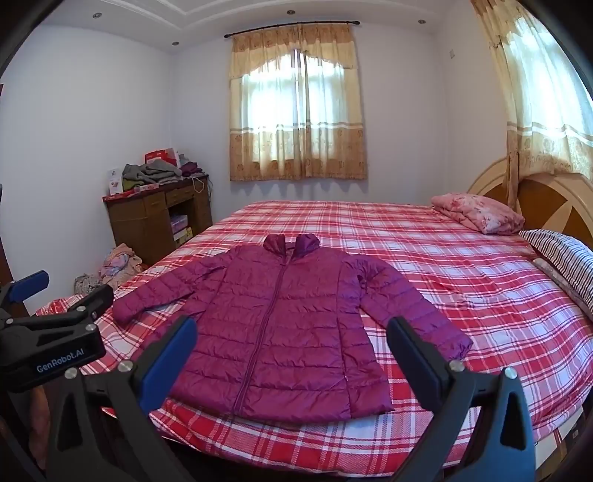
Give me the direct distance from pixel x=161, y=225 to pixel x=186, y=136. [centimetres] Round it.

129

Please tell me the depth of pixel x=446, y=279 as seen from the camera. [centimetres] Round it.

54

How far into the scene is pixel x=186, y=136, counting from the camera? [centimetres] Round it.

237

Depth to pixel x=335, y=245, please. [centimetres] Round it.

80

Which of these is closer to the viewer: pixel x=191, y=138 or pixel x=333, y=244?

pixel x=333, y=244

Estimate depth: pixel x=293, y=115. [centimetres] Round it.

209

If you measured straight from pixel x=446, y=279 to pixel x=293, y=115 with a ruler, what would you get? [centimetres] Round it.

220

